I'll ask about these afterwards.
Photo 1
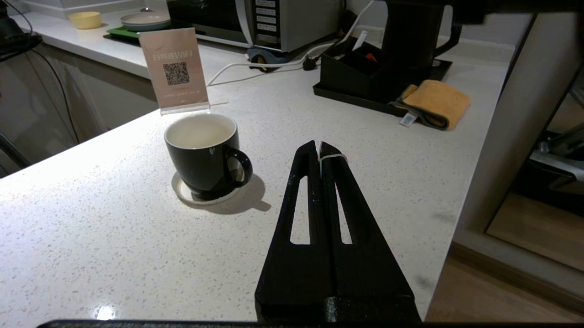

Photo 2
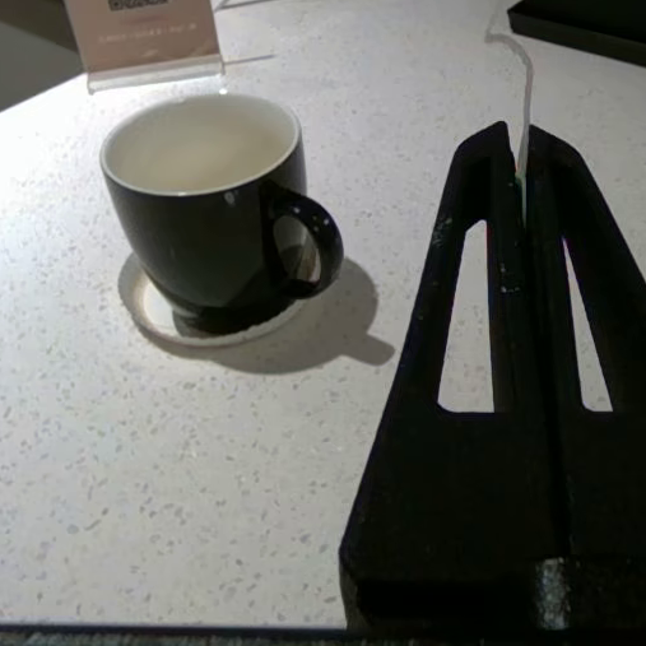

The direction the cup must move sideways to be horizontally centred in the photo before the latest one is right.
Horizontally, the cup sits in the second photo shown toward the left.
